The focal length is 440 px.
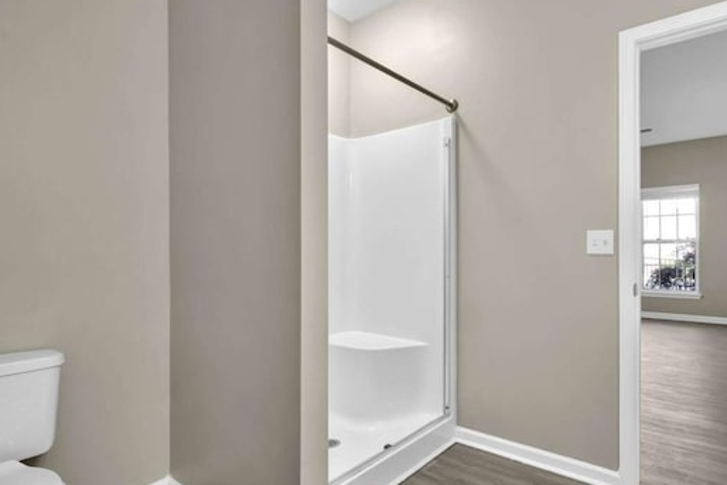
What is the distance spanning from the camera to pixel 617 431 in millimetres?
1835

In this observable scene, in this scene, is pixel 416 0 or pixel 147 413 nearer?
pixel 147 413

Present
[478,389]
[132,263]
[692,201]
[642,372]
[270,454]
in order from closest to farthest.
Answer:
[270,454] < [132,263] < [478,389] < [642,372] < [692,201]

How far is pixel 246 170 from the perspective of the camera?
60.7 inches

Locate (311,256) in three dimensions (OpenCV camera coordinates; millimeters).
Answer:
(-157, 46, 1359)

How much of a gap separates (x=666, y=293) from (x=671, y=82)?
3.80 metres

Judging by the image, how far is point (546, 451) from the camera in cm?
204

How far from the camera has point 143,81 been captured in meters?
1.86

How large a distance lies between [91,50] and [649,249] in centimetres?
761

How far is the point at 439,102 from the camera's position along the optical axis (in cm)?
248

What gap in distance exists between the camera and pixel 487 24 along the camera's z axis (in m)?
2.34

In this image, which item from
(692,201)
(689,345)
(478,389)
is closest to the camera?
(478,389)

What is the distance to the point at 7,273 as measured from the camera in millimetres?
1521

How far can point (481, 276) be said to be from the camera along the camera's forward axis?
232cm

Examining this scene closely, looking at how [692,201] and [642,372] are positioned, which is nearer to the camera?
[642,372]

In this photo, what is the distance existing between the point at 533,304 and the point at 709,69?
11.1 feet

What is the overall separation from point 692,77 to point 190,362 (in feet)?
15.8

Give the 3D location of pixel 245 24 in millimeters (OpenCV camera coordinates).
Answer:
(-402, -746, 1557)

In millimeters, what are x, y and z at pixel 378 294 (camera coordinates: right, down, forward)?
(99, 335, 2746)

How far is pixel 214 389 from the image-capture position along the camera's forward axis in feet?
5.46

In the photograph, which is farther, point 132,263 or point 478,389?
point 478,389

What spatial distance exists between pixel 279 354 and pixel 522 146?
1578 mm

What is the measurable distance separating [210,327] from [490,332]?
4.60ft
